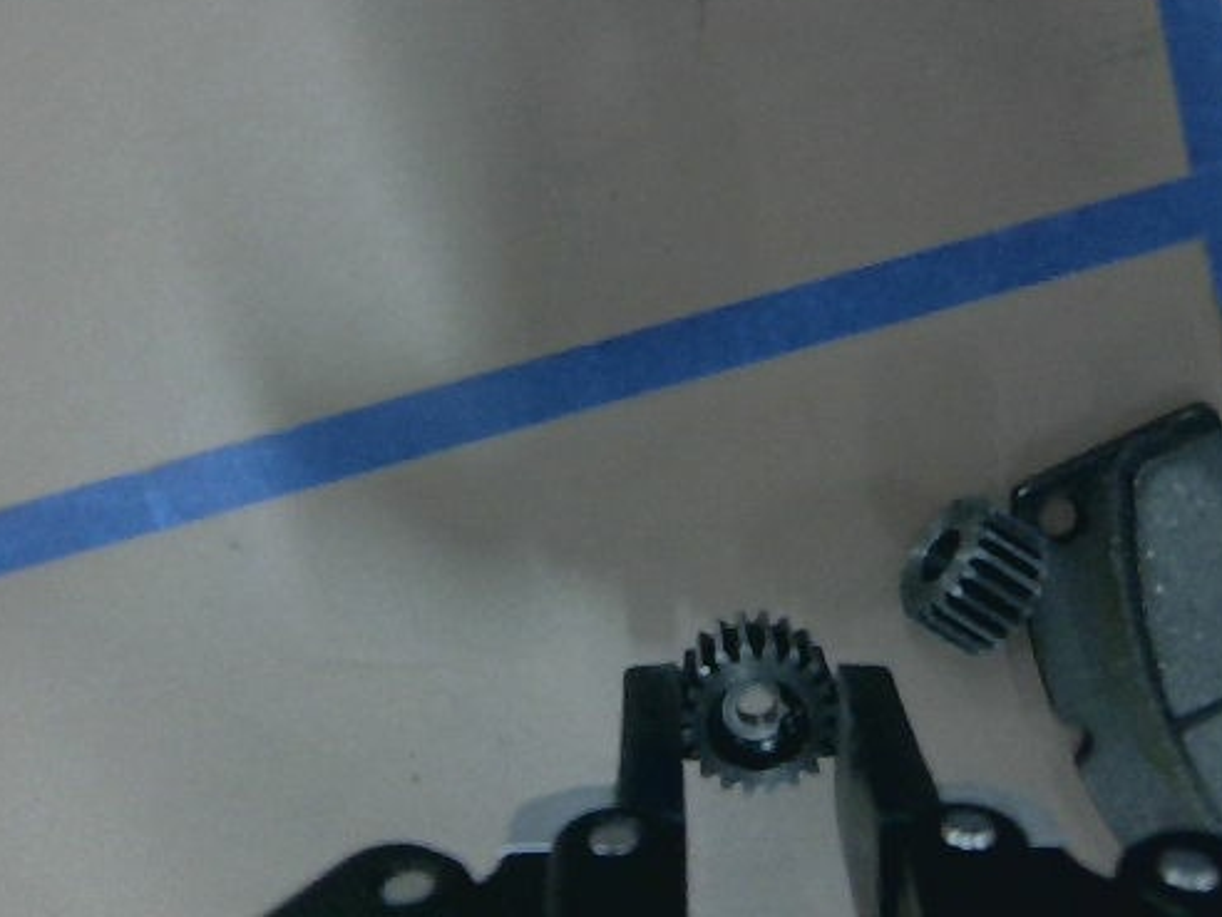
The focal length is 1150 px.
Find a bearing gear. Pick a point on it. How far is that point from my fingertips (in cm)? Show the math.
Where the fingertips would meet: pixel (756, 738), depth ~ 16.0 cm
Bearing gear: pixel (756, 679), depth ~ 15.0 cm
Ahead = object depth - fingertip depth = 15.0 - 16.0 = -1.0 cm
Right of the fingertips ~ -0.1 cm
Down from the fingertips ~ -1.1 cm
Distance = sqrt(ahead**2 + right**2 + down**2) = sqrt((-1.0)**2 + (-0.1)**2 + (-1.1)**2) = 1.5 cm
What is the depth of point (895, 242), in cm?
17.6
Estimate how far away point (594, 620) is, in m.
0.183
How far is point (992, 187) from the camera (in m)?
0.175
